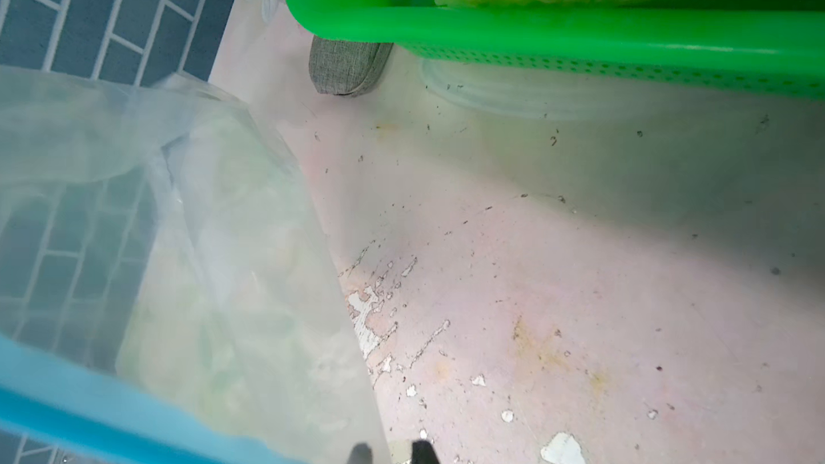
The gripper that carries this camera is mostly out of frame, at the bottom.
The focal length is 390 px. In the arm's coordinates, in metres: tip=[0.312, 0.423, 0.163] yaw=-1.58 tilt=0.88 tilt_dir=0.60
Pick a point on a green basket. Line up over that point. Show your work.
Green basket: at (763, 42)
Where the gripper would land: (537, 388)
Offset right in the picture ≈ 0.091 m
Offset up in the picture ≈ 0.101 m
Picture right, in the arm's axes = (cos(yaw), sin(yaw)) = (cos(-1.58), sin(-1.58)) = (-0.009, -1.000)
Picture up, in the arm's axes = (-sin(yaw), cos(yaw)) = (1.000, -0.009)
Move = offset right × picture right + offset up × picture up = 0.091 × (-0.009, -1.000) + 0.101 × (1.000, -0.009) = (0.100, -0.092) m
Goal = tip + move = (0.312, 0.423) + (0.100, -0.092) = (0.412, 0.331) m
Distance to move = √(0.100² + (-0.092)²) = 0.136 m
Lined up to begin with (within 0.02 m)? 0.136 ≥ 0.02, so no
